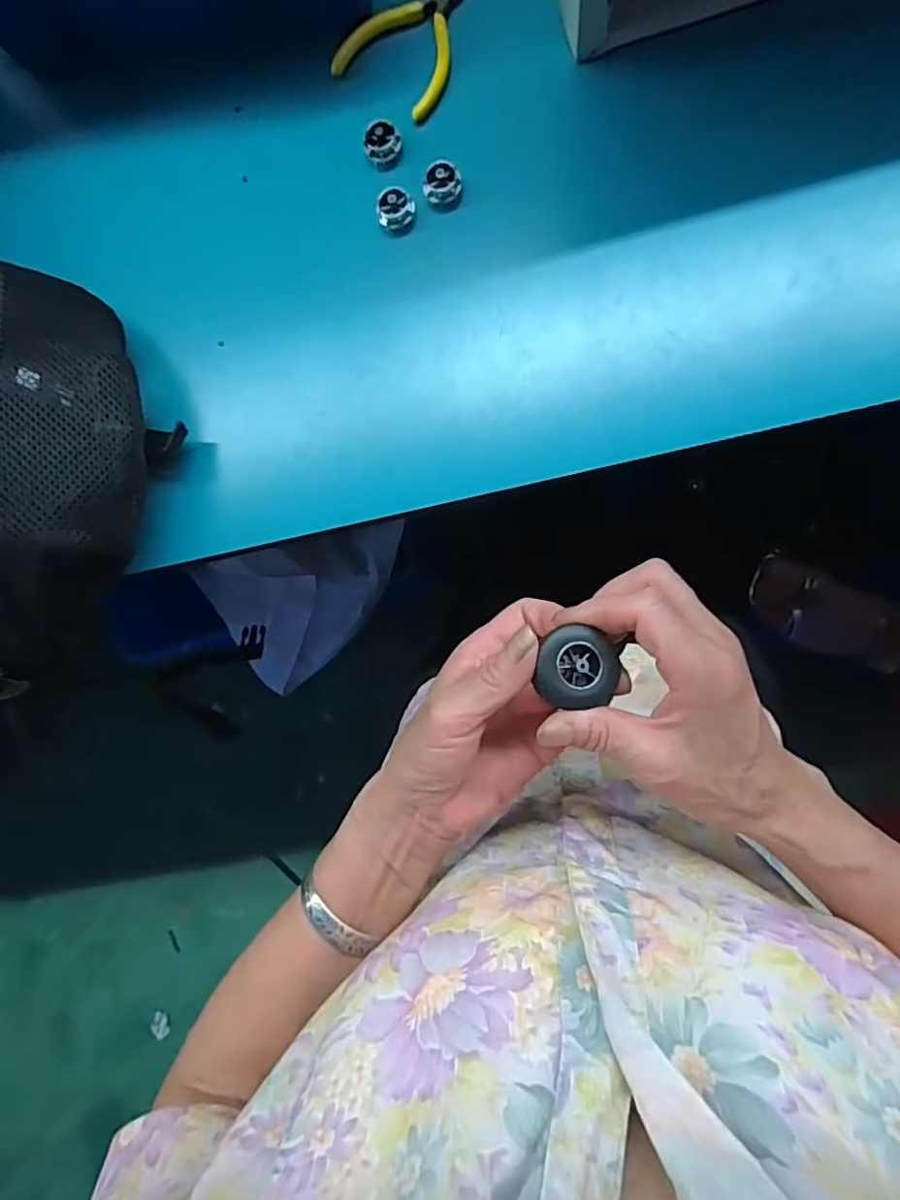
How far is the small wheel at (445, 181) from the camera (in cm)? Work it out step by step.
Edges: (442, 160), (442, 208)
Real size ≈ 3.3 cm
Size in pixels = 208 - 160 = 48 px
Focal length ≈ 580 px
Depth = focal length × real size / size in pixels = 580 × 3.3 / 48 = 39.9 cm
